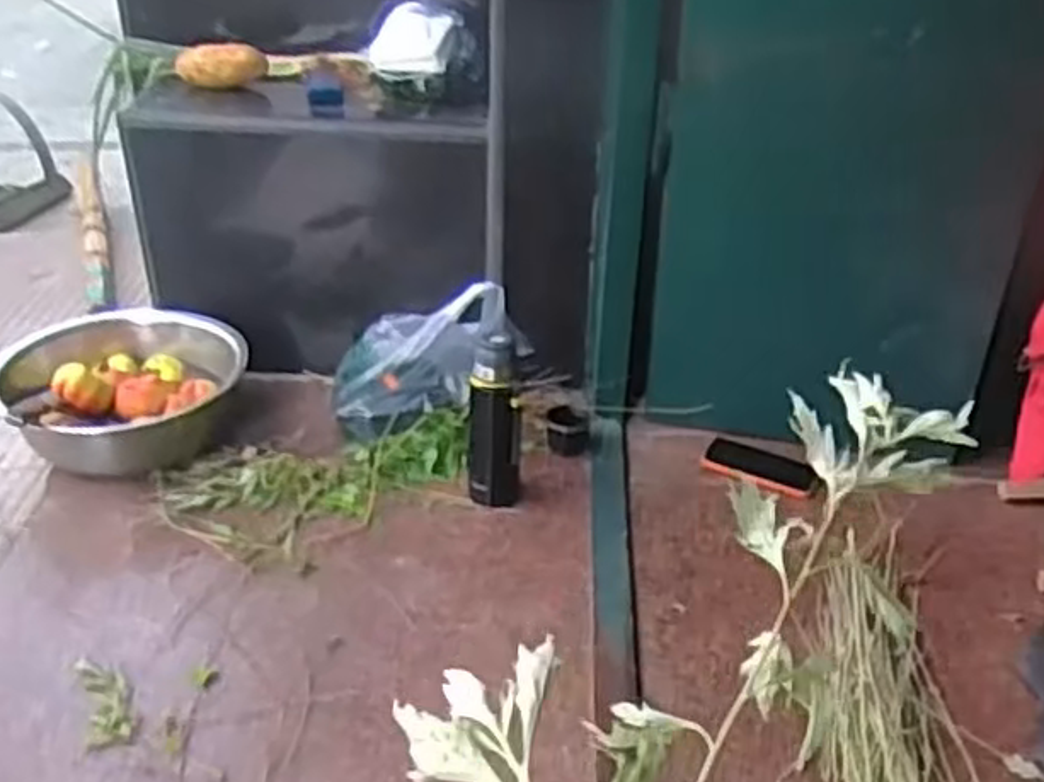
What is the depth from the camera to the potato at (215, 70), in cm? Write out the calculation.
Edge pixels: (173, 66), (268, 66)
True size across the view ≈ 14.5 cm
Size in the image = 268 - 173 = 95 px
Focal length ≈ 1110 px
Distance from the camera = focal length × true size / size in the image = 1110 × 14.5 / 95 = 169.4 cm
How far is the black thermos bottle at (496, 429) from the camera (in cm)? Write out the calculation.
Edge pixels: (493, 331), (492, 507)
True size across the view ≈ 23.4 cm
Size in the image = √((493 - 492)² + (507 - 331)²) = 176 px
Distance from the camera = focal length × true size / size in the image = 1110 × 23.4 / 176 = 147.6 cm
